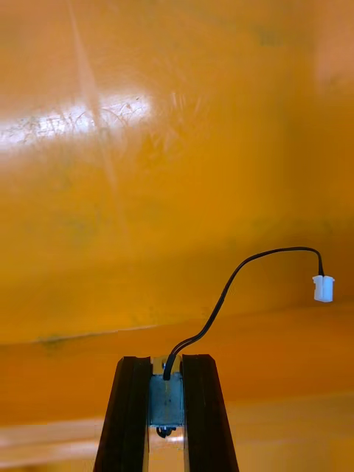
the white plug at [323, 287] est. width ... 1.3 cm
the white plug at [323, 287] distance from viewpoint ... 19.5 cm
